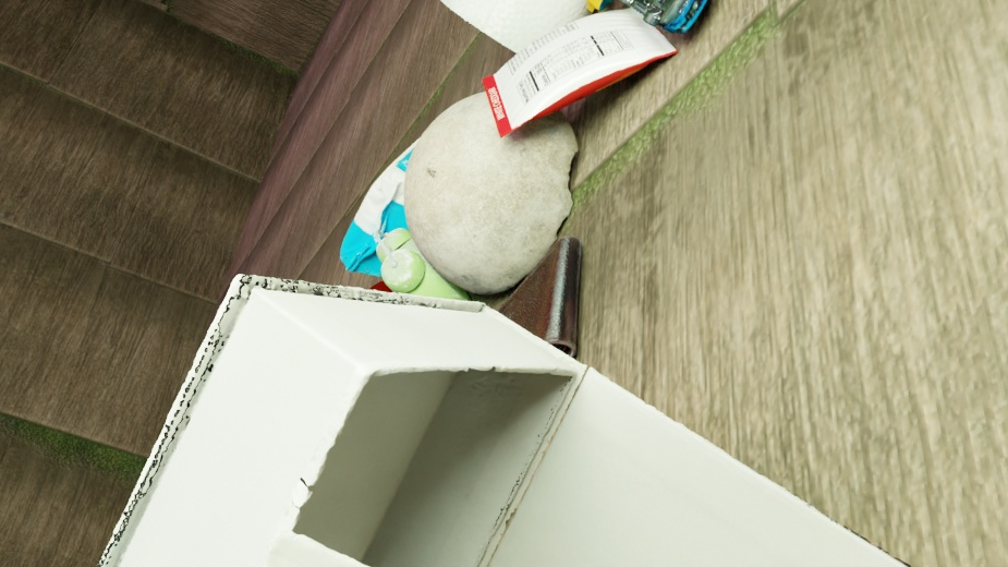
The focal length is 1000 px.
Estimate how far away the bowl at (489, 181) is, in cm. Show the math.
Opposite edges: (482, 92), (482, 295)
True span ≈ 16.9 cm
Apparent span = 295 − 92 = 203 px
Depth = focal length × true span / apparent span = 1000 × 16.9 / 203 = 83.3 cm
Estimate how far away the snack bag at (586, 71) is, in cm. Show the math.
Opposite edges: (490, 107), (655, 27)
True span ≈ 14.5 cm
Apparent span = √((655 − 490)² + (107 − 27)²) = 183 px
Depth = focal length × true span / apparent span = 1000 × 14.5 / 183 = 79.2 cm
